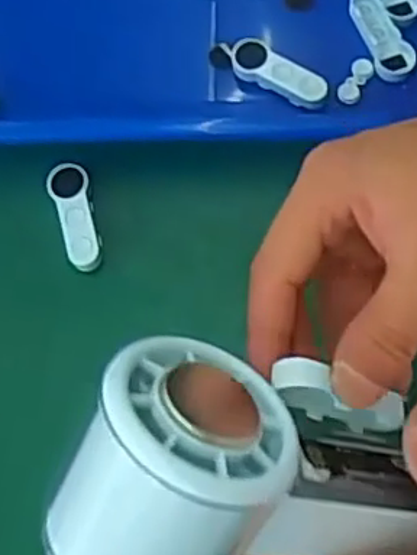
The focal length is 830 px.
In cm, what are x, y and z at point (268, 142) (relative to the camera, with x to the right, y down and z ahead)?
(2.7, -6.0, 36.6)

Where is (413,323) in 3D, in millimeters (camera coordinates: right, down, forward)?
(62, 13, 252)

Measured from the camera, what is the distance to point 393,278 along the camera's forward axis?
0.824 ft

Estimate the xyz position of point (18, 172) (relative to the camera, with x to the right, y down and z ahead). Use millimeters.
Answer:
(-90, -50, 395)

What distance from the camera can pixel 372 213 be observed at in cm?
25.4

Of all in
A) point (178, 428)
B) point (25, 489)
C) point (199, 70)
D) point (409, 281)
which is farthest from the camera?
point (199, 70)

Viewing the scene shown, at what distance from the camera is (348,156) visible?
0.260 m

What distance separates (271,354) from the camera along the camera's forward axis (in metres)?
0.261

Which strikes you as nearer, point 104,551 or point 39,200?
point 104,551

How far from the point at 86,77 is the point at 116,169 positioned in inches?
2.15

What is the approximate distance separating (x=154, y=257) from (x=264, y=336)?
130 millimetres

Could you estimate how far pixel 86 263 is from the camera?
37.5 centimetres

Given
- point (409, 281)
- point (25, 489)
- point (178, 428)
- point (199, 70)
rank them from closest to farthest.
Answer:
point (178, 428), point (409, 281), point (25, 489), point (199, 70)

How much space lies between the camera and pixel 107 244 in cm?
38.5

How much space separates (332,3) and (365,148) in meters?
0.177

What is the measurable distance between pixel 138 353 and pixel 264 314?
4.3 centimetres

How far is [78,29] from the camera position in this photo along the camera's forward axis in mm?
414

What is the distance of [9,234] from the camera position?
393 mm

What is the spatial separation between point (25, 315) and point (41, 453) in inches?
2.38

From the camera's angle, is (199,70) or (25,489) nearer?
(25,489)

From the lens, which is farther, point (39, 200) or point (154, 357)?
point (39, 200)

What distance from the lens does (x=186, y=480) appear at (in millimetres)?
213

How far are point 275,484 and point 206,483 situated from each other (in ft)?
0.067
